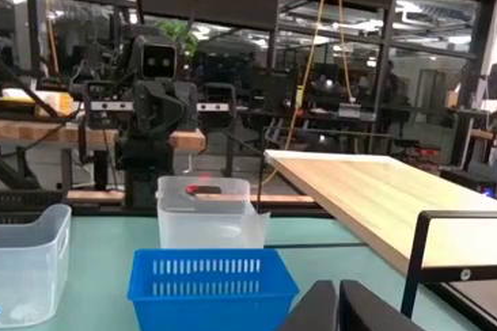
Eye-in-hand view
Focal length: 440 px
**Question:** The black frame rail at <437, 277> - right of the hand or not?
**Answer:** yes

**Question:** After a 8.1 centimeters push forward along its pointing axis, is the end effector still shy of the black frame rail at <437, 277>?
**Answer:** yes

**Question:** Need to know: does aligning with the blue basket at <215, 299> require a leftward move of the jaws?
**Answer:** yes

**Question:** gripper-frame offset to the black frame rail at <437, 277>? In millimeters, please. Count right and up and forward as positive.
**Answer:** 68, -62, 142

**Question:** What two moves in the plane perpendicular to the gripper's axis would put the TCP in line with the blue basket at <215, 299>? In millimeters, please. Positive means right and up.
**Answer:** -91, -139

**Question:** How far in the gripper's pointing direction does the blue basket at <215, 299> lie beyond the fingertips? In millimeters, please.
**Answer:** 253

